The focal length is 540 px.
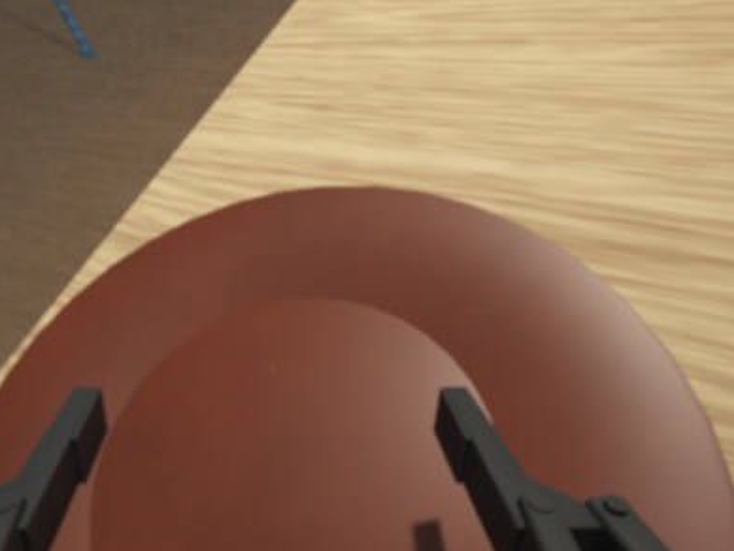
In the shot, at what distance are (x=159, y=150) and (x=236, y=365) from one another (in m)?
1.85

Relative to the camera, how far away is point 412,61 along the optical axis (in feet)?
1.13

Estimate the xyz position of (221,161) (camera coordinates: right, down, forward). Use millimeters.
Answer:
(-87, -66, 313)

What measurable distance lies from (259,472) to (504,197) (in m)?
0.16

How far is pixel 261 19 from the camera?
2.33 meters

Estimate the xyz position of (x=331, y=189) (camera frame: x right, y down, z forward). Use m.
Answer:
(-0.019, -0.039, 0.257)

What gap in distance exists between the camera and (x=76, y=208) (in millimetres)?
1732

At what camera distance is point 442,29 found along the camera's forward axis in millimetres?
360

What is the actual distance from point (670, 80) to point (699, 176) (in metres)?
0.07

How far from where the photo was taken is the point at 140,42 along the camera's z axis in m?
2.41

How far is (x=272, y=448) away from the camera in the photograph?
0.637ft

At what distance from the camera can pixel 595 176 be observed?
0.865 ft

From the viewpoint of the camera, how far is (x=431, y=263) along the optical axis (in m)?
0.23
